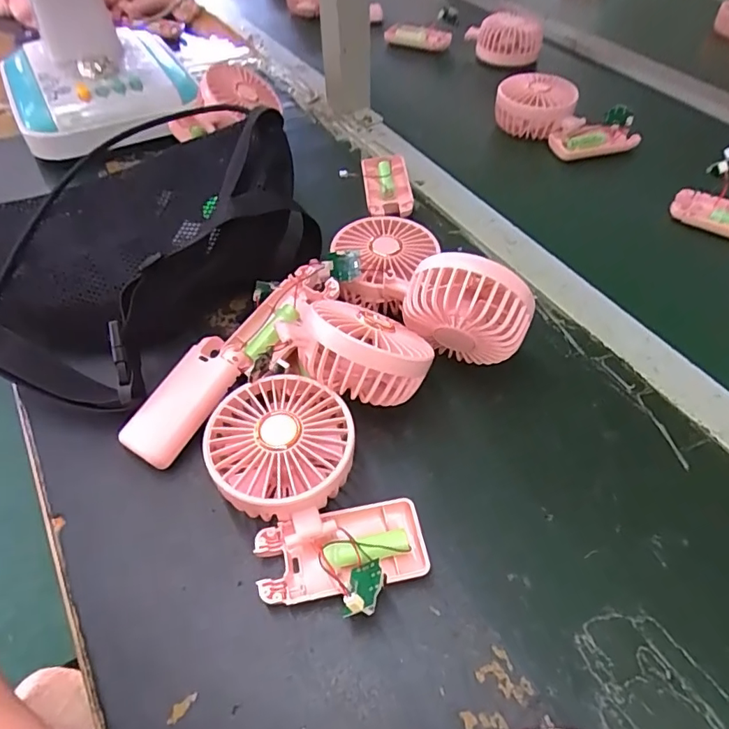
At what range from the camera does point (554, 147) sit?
53.3cm

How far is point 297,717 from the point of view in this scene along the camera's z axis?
24.9cm

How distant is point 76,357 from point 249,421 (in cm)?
16.1

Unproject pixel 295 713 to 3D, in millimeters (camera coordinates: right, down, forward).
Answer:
(-34, 174, 251)

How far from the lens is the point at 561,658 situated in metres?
0.27

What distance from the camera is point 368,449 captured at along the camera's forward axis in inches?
13.13

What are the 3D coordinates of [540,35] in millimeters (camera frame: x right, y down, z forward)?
(211, -396, 605)

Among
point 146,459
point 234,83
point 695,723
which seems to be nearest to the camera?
point 695,723

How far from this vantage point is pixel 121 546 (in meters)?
0.30

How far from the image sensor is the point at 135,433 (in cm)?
32.9

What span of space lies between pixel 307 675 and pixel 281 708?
0.02 m

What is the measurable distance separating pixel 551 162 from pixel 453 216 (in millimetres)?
174

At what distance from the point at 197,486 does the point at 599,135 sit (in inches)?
20.15

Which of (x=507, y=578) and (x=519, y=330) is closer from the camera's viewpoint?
(x=507, y=578)

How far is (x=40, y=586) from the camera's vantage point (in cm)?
111.3

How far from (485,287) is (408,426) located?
0.11 meters

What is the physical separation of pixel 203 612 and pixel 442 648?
0.439ft

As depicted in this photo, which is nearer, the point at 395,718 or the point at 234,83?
the point at 395,718

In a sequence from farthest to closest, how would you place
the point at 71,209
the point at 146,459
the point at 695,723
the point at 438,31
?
the point at 438,31 > the point at 71,209 > the point at 146,459 > the point at 695,723

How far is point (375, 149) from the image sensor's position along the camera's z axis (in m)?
0.54

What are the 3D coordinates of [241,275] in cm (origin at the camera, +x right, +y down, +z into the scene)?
(-9.9, -7.2, 40.7)

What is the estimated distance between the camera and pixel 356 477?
1.063 feet

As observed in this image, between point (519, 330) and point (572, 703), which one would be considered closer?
point (572, 703)
